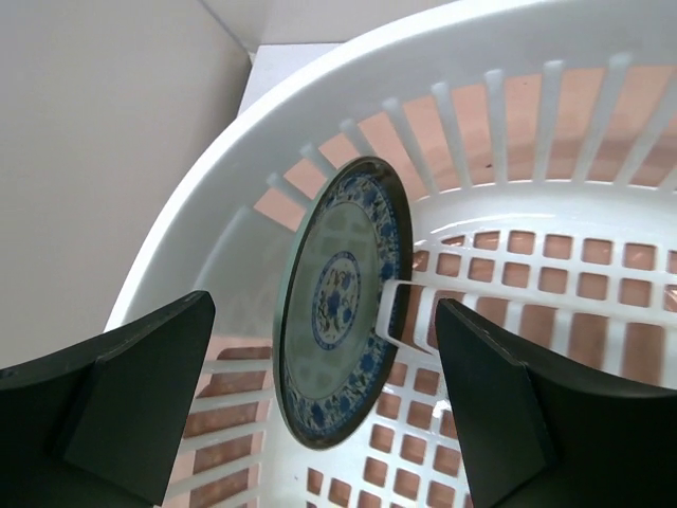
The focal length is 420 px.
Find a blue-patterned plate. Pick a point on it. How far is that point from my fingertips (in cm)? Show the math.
Where the fingertips would meet: pixel (321, 304), depth ≈ 14.9 cm
Blue-patterned plate: pixel (332, 364), depth ≈ 22.8 cm
Ahead = object depth - fingertip depth = 22.8 - 14.9 = 7.9 cm
Right of the fingertips ≈ 0.3 cm
Down from the fingertips ≈ 4.2 cm
Total distance = √(ahead² + right² + down²) = √(7.9² + 0.3² + 4.2²) = 9.0 cm
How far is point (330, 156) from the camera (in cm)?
20.5
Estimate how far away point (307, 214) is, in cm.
16.6
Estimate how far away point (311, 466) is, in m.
0.294
